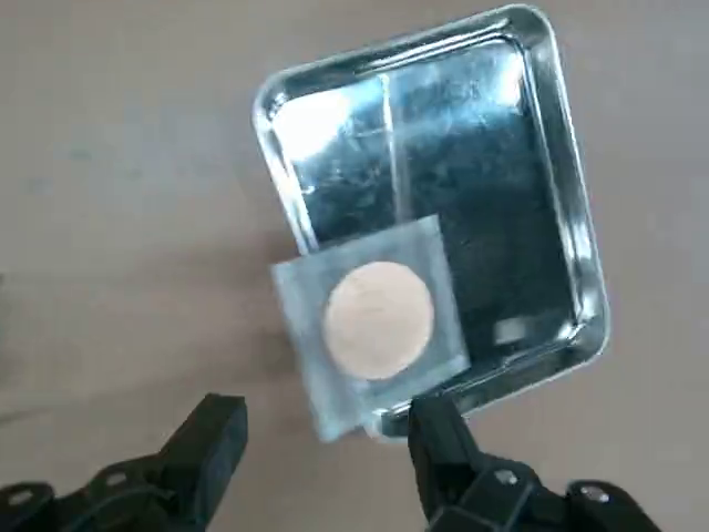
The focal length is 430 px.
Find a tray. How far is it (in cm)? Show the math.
Location: (554, 198)
Edge pixels: (392, 40), (497, 398)
Span in the image = √((497 − 392)² + (398 − 40)²) = 373 px
Real span ≈ 27.2 cm
Depth = focal length × real span ÷ span in the image = 430 × 27.2 ÷ 373 = 31.4 cm
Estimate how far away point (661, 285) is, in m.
0.36
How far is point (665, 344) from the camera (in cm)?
36.9
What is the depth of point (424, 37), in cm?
28.4
